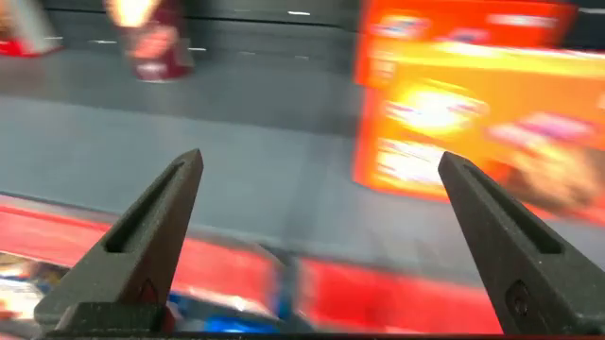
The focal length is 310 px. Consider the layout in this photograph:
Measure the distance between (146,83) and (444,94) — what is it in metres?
0.344

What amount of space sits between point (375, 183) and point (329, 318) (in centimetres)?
9.7

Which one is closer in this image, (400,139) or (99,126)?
(400,139)

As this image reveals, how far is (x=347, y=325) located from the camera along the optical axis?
0.641ft

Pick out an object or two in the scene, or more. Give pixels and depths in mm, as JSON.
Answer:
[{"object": "orange box", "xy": [473, 123], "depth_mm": 184}]

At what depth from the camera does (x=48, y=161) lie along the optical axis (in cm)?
26.3

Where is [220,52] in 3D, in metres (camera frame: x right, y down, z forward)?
(-0.113, -0.163, 0.429)

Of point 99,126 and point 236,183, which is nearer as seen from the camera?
point 236,183

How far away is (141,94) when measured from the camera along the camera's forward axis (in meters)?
0.353

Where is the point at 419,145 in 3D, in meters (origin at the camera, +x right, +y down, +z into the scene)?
(0.076, -0.015, 0.200)

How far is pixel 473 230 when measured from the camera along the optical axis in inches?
3.94

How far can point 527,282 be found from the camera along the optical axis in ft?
0.247

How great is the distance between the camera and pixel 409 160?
20.9cm

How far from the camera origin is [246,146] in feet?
0.917

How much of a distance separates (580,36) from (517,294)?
0.391 metres

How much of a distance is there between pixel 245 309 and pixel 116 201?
12.2 cm

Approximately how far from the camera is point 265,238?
0.204 metres

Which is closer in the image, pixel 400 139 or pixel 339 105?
pixel 400 139
